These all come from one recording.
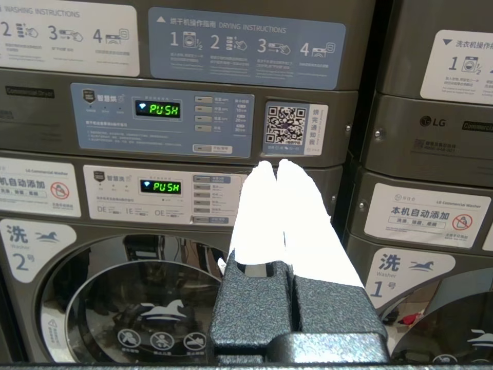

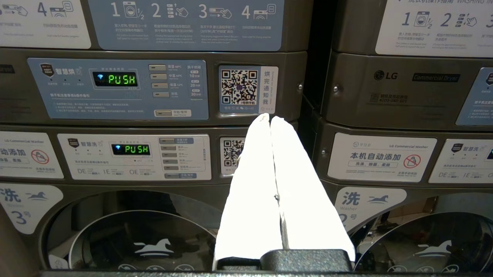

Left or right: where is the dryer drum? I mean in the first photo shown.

left

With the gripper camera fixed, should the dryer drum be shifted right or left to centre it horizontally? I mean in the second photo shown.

left

